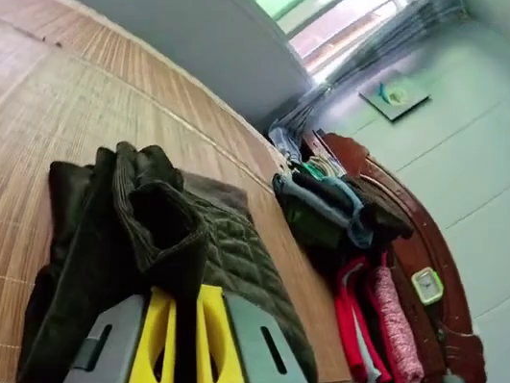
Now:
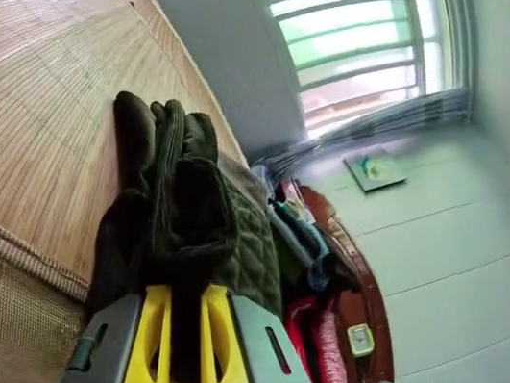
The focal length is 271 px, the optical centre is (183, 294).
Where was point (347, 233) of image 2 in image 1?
[386, 171]
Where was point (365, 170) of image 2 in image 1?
[385, 98]
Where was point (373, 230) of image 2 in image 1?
[412, 160]
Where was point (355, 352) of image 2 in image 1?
[425, 301]
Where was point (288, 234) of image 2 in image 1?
[313, 199]
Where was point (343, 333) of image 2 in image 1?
[406, 283]
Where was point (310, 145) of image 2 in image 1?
[320, 91]
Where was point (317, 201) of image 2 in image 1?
[346, 146]
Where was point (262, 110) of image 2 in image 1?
[257, 72]
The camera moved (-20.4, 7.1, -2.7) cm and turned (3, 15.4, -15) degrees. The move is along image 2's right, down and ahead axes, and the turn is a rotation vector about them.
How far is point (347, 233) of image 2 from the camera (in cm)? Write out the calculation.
Match in image 1: (386, 171)
Lens distortion: too large to triangulate
Depth ≈ 267.7 cm
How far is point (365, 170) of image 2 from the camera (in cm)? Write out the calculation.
Match in image 1: (385, 98)
Lens distortion: too large to triangulate
Depth ≈ 289.2 cm
